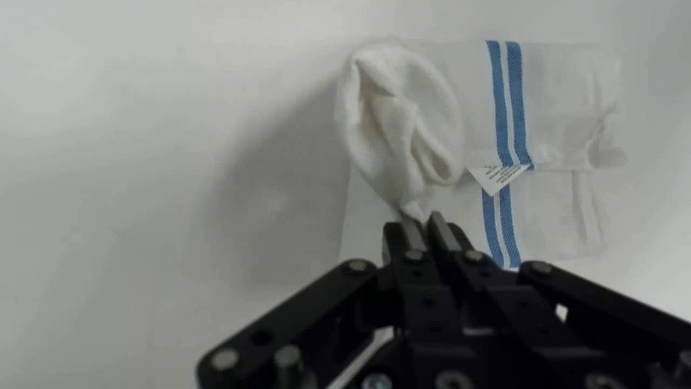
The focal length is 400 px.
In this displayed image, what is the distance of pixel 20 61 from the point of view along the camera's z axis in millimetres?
241

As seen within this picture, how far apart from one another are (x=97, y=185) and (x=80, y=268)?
0.054 metres

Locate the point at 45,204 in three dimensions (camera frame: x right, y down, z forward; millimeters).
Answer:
(-188, 5, 247)

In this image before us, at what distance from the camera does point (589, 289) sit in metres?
0.113

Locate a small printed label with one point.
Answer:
(493, 180)

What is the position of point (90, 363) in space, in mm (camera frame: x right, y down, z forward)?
(-165, 108, 255)

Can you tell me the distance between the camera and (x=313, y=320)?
3.82 inches

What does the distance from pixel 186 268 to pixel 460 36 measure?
0.261m

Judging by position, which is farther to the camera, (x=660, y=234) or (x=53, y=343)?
(x=660, y=234)

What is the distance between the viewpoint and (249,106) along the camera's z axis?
271 mm

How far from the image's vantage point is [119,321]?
258 millimetres

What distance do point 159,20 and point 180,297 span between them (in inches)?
7.17

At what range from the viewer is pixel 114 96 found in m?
0.253

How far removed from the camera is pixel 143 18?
254 mm

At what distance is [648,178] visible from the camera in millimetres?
342

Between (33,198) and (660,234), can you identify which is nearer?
(33,198)

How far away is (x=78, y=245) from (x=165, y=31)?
14.8 cm

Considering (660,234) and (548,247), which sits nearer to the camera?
(548,247)
